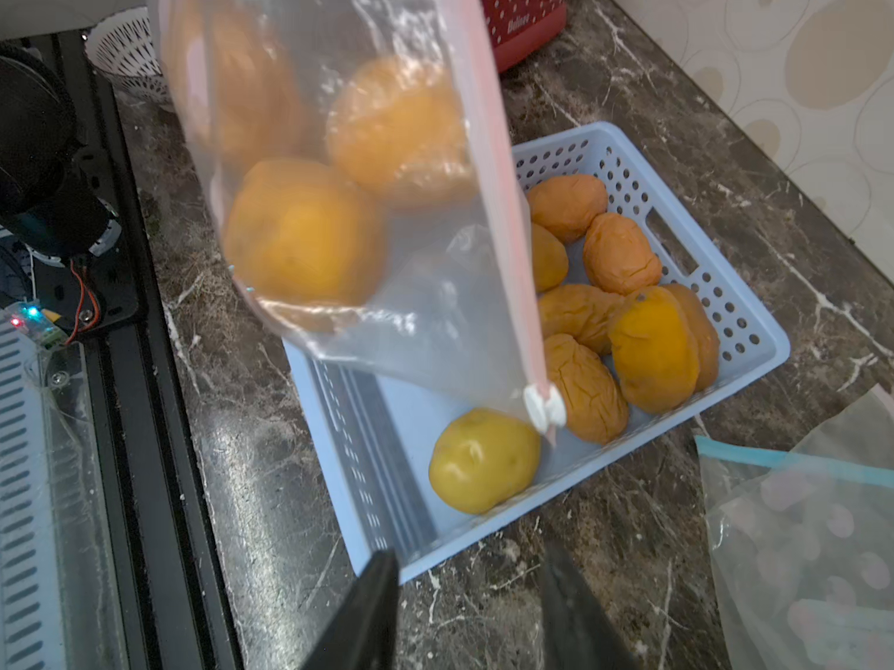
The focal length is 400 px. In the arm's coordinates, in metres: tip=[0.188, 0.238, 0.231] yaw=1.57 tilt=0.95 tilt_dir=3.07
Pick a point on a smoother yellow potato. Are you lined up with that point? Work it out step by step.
Smoother yellow potato: at (487, 450)
Where the gripper would land if it went straight down: (441, 566)
Offset right in the image ≈ 0.031 m
Offset up in the image ≈ 0.067 m
Image right, in the arm's axes = (cos(yaw), sin(yaw)) = (cos(1.57), sin(1.57)) = (0.001, 1.000)
Image up, in the arm's axes = (-sin(yaw), cos(yaw)) = (-1.000, 0.001)
Move = offset right × image right + offset up × image up = 0.031 × (0.001, 1.000) + 0.067 × (-1.000, 0.001) = (-0.067, 0.031) m
Target = tip + move = (0.188, 0.238) + (-0.067, 0.031) = (0.121, 0.269) m
Distance to move = √((-0.067)² + 0.031²) = 0.074 m
Lined up (within 0.02 m)? 0.074 ≥ 0.02, so no
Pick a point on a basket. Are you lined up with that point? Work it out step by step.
Basket: at (377, 421)
Where the gripper would land if it went straight down: (441, 566)
Offset right in the image ≈ -0.053 m
Offset up in the image ≈ 0.098 m
Image right, in the arm's axes = (cos(yaw), sin(yaw)) = (cos(1.57), sin(1.57)) = (0.001, 1.000)
Image up, in the arm's axes = (-sin(yaw), cos(yaw)) = (-1.000, 0.001)
Move = offset right × image right + offset up × image up = -0.053 × (0.001, 1.000) + 0.098 × (-1.000, 0.001) = (-0.098, -0.053) m
Target = tip + move = (0.188, 0.238) + (-0.098, -0.053) = (0.090, 0.185) m
Distance to move = √((-0.098)² + (-0.053)²) = 0.111 m
Lined up (within 0.02 m)? 0.111 ≥ 0.02, so no
